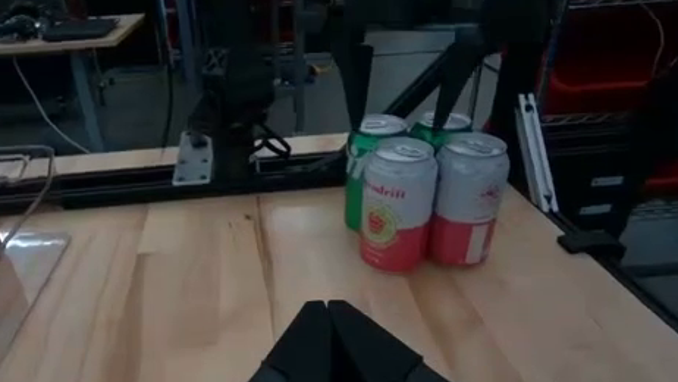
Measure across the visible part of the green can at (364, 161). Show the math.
True span ~ 10.6 cm
Opposite edges: (345, 203), (387, 114)
Span in pixels = sqrt((387 - 345)**2 + (203 - 114)**2) = 98 px
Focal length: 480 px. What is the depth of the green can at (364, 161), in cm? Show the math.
Distance = focal length * true span / span in pixels = 480 * 10.6 / 98 = 51.9 cm
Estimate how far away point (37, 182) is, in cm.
65.3
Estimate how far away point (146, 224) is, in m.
0.59
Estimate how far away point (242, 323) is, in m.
0.43
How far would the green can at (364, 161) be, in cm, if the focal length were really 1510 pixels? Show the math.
Distance = focal length * true span / span in pixels = 1510 * 10.6 / 98 = 163.3 cm
